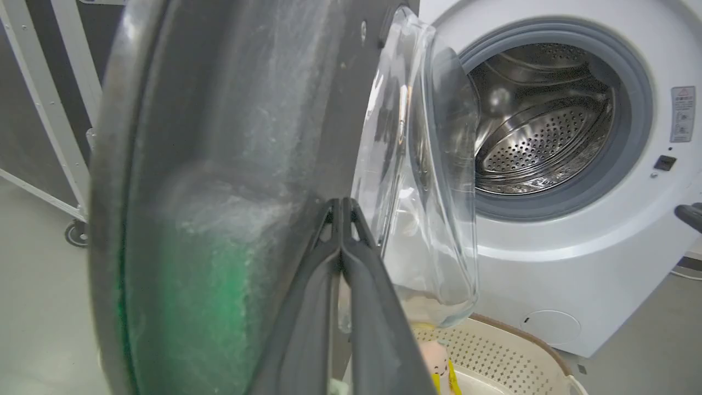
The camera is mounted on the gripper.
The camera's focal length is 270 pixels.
### Q: distance between the surface at [587, 235] and the surface at [592, 128]?
18.8 centimeters.

### Looking at this photo, what's the depth of the surface at [623, 354]?
60.5 centimeters.

### The surface at [587, 235] — depth?
46.9 centimeters.

### is the surface at [499, 277] behind the surface at [592, 128] depth-wise
Yep.

### From where this photo was taken, how far away is the surface at [532, 271]?
52.0 centimeters.

